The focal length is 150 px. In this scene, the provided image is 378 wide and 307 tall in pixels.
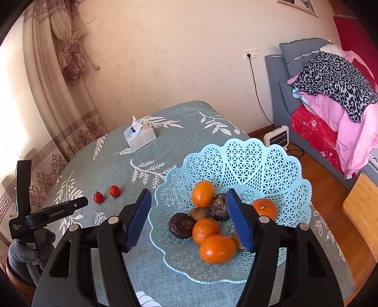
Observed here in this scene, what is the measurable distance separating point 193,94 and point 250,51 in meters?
0.73

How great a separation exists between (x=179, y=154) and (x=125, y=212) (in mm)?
286

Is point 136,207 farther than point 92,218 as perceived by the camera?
No

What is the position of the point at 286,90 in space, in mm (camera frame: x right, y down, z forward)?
(923, -599, 1025)

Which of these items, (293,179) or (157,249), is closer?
(293,179)

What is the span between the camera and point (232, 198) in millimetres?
102

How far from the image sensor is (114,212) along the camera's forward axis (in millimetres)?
270

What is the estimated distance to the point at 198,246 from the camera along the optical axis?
16.4 centimetres

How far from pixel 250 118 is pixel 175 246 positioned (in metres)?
1.50

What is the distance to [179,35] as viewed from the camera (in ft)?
2.96

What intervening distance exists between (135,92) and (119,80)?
0.18m

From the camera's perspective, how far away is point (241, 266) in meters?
0.11

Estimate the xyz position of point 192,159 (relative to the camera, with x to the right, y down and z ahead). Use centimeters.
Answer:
(0.9, 0.8, 25.3)

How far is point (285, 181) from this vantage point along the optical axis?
6.48 inches

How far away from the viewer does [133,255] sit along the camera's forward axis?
7.03 inches

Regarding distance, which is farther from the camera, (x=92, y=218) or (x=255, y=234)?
(x=92, y=218)

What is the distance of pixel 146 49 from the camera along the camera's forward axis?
0.93 metres
